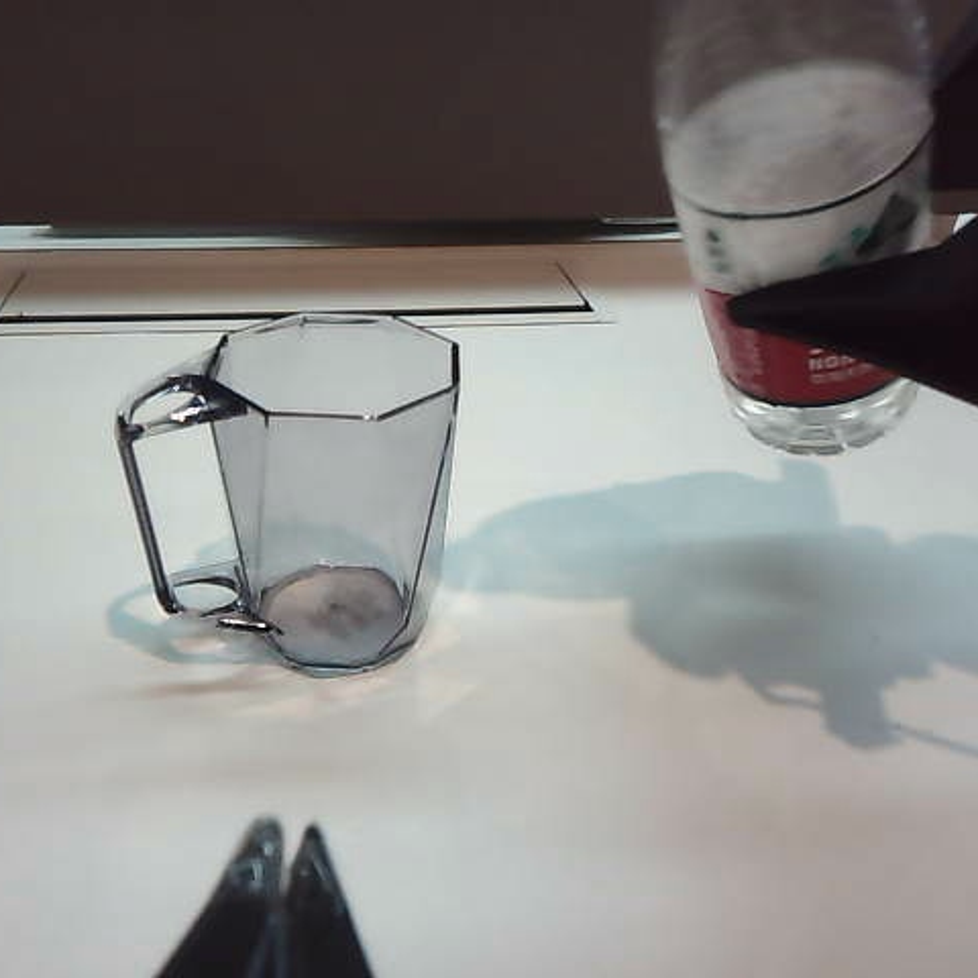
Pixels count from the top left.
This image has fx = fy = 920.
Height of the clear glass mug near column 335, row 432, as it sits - 10.3 centimetres
